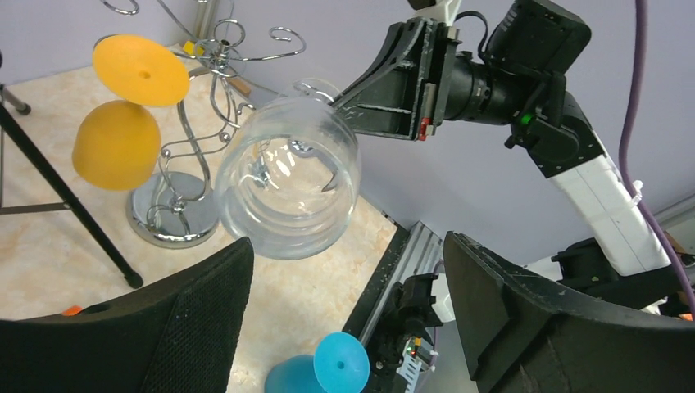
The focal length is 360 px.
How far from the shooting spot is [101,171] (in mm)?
371

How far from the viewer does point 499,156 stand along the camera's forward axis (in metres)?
0.749

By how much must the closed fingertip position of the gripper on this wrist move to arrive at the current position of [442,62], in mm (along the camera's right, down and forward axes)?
(75, -131, 144)

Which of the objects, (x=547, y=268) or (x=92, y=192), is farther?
(x=92, y=192)

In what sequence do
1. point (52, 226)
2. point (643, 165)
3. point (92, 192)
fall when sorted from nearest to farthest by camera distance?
point (52, 226)
point (92, 192)
point (643, 165)

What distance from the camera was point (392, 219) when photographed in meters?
0.894

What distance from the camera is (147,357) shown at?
2.72 inches

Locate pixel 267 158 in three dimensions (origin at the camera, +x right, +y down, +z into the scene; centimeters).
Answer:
(-4.3, -1.9, 18.0)

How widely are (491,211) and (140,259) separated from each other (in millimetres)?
712

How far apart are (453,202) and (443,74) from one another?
596 mm

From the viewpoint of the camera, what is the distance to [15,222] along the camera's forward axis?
1.576 ft

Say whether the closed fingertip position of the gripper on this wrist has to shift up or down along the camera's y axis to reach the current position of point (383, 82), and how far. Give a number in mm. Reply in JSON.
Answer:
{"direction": "up", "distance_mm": 117}

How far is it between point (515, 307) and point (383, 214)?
0.796 metres

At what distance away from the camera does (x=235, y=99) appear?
0.851 m

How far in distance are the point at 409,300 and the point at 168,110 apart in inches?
23.81

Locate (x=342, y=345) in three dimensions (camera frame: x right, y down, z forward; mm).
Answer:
(-13, 186, 440)

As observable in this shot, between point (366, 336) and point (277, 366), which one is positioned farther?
point (366, 336)

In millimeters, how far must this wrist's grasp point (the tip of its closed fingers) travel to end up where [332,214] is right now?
38

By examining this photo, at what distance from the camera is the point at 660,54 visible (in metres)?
0.553

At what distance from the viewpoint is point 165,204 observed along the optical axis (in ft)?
1.927

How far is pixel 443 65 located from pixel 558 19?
0.332 feet

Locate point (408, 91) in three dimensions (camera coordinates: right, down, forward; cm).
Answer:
(4.8, -9.1, 30.7)

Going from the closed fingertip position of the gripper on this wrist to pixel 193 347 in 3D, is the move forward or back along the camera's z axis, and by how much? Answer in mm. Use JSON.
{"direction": "back", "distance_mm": 60}

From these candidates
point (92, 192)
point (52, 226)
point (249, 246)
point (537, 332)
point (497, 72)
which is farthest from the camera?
point (92, 192)

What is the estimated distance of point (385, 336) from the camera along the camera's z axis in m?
0.657

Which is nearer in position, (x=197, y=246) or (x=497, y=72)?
(x=497, y=72)

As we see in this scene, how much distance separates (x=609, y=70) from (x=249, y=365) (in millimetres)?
752
